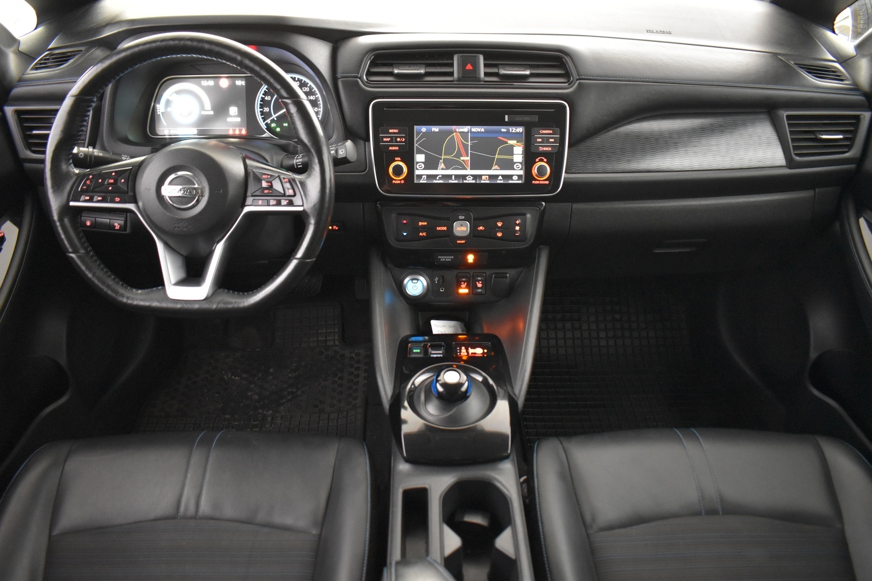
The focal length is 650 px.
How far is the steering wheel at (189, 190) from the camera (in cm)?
86.5
